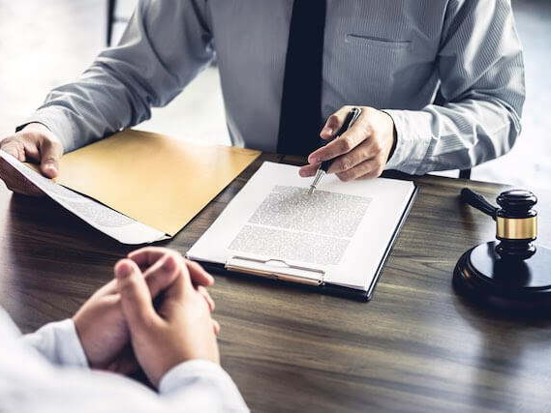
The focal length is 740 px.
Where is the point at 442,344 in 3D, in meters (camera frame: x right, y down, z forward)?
(0.19, 0.16, 0.84)

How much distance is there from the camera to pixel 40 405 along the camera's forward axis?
1.53 feet

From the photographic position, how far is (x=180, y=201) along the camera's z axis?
1.16m

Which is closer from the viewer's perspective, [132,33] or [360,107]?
[360,107]

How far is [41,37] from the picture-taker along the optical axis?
186 inches

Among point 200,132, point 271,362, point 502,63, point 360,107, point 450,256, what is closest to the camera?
point 271,362

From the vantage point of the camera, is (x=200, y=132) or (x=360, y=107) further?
(x=200, y=132)

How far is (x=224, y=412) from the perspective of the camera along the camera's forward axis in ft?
2.23

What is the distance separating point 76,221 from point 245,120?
62 centimetres

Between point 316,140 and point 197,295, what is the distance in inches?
31.2

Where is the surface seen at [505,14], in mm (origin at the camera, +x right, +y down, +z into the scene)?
(443, -370, 1430)

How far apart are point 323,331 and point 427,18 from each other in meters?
0.82

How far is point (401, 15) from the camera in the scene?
147cm

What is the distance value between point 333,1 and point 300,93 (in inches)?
7.7

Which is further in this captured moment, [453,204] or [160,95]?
[160,95]

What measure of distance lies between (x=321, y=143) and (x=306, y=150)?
34 millimetres

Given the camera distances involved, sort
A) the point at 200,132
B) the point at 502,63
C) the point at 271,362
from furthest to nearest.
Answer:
the point at 200,132 > the point at 502,63 > the point at 271,362

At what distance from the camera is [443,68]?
150 centimetres

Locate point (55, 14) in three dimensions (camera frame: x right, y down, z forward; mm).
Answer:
(-1554, -1362, 5219)

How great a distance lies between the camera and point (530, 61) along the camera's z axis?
4378mm

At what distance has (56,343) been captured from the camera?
2.57ft

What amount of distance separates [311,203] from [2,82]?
3319mm

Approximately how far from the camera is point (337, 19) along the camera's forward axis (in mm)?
1509
